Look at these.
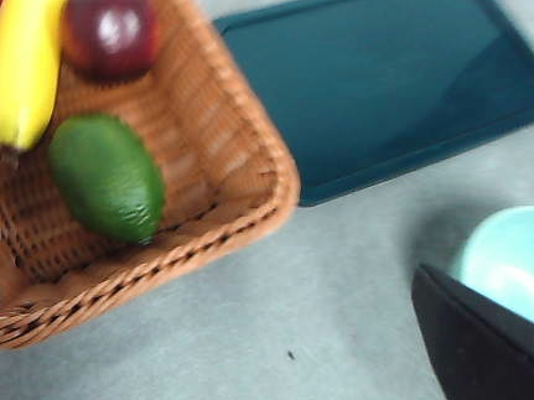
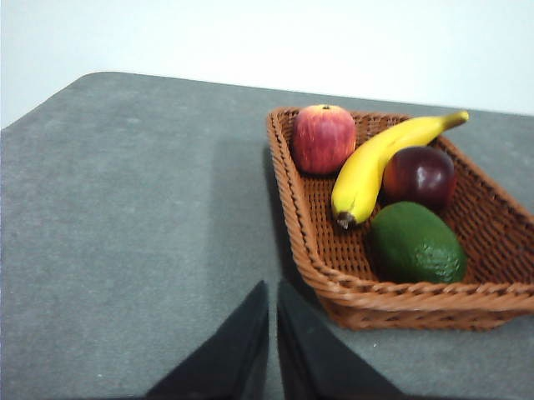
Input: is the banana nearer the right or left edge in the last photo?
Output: right
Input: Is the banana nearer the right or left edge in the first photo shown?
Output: left
